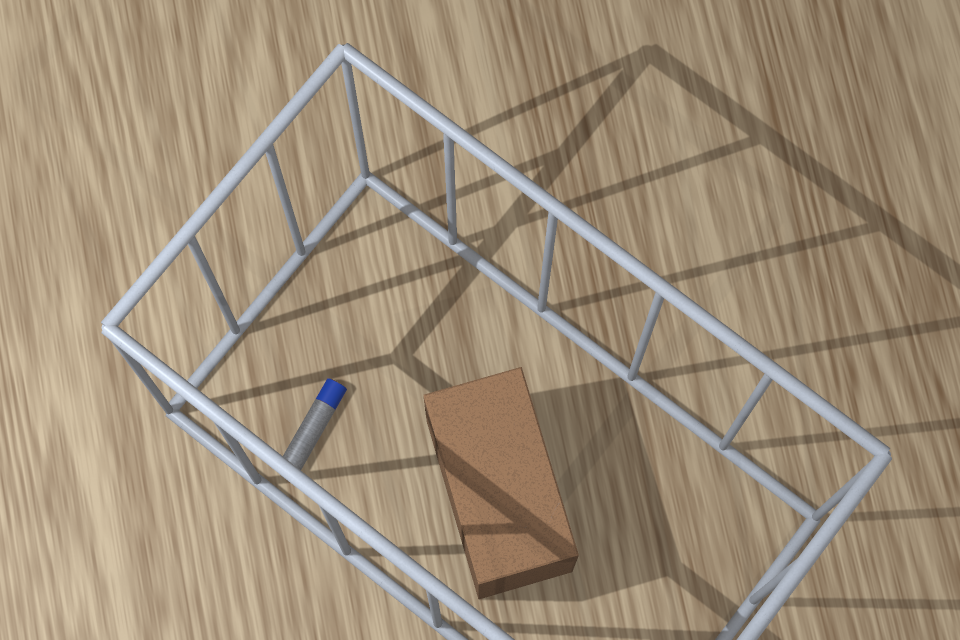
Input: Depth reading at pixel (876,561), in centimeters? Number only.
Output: 93.6
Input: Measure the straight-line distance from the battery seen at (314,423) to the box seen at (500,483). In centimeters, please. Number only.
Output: 10.6
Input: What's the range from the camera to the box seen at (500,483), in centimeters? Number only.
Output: 88.1
